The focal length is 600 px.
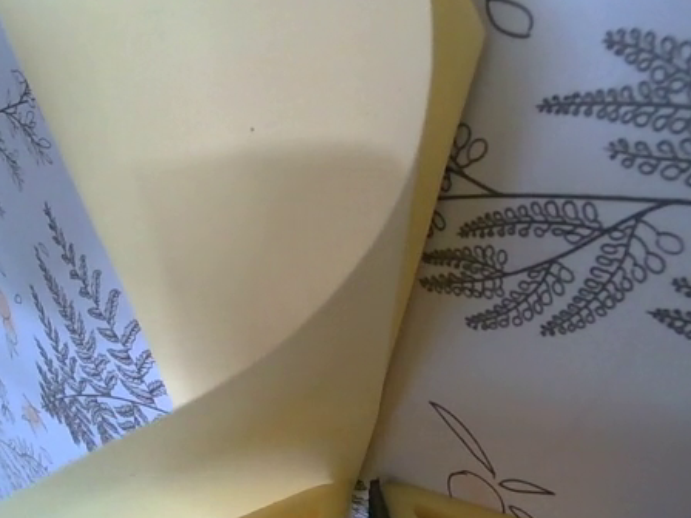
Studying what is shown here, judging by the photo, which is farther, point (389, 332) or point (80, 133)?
point (80, 133)

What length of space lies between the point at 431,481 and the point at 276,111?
0.055 m

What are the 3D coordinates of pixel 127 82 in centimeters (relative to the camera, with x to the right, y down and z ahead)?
(-3.7, -3.0, 10.4)

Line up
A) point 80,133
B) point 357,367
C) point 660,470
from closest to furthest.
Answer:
point 660,470, point 357,367, point 80,133

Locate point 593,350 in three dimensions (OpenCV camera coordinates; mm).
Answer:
(25, 9, 60)

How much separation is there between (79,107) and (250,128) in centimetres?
5.3

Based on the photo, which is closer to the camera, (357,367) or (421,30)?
(421,30)

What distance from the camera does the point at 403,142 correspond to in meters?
0.069

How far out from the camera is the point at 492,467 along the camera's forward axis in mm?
74

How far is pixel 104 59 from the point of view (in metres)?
0.107

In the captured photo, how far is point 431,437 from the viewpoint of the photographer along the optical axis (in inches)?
3.16

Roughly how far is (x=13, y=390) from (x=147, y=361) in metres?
0.123

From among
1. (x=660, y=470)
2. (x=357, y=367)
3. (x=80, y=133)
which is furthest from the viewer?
(x=80, y=133)

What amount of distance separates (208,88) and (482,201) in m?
0.046

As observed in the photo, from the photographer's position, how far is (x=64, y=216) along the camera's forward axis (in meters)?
0.143

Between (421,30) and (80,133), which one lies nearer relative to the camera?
(421,30)

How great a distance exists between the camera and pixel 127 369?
0.475 ft

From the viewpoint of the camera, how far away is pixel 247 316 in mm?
100

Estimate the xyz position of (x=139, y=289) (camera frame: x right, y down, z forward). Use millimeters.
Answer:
(-42, 6, 125)

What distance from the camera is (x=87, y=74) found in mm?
113

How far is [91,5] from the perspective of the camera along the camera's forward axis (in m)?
0.105

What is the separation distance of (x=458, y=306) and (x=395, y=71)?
0.090ft

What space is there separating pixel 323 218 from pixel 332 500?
0.124 ft
